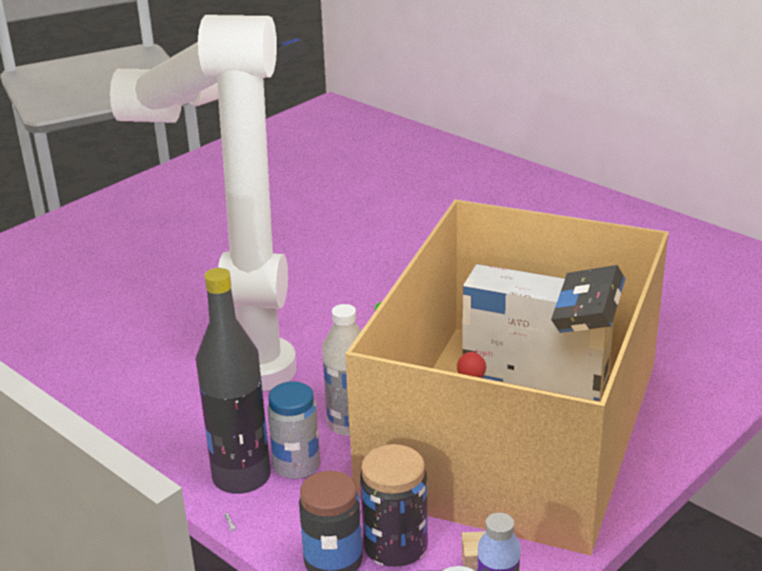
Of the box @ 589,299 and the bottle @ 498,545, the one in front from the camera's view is the bottle.
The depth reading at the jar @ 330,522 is 1.3 m.
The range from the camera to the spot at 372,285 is 1.9 m.
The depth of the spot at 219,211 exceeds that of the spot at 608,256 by 0.5 m.
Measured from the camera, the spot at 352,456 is 1.4 m away.
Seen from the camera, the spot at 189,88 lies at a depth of 1.6 m.
